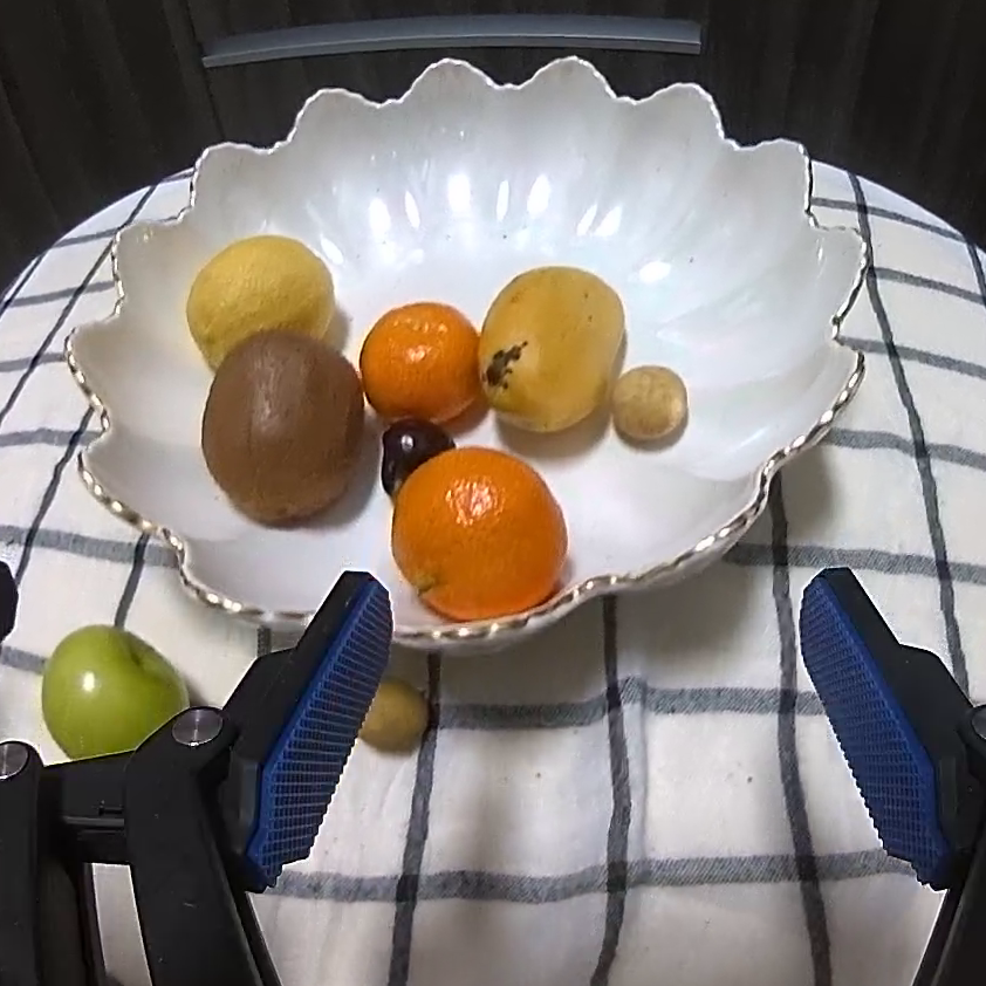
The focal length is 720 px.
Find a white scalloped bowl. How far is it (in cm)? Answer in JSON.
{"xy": [437, 192], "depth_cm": 34.1}
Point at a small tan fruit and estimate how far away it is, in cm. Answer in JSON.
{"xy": [651, 398], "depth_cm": 24.5}
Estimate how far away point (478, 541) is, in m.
0.172
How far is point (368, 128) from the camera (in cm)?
32.9
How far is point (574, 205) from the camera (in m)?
0.338
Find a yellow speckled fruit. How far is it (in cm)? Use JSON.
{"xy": [261, 282], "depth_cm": 24.6}
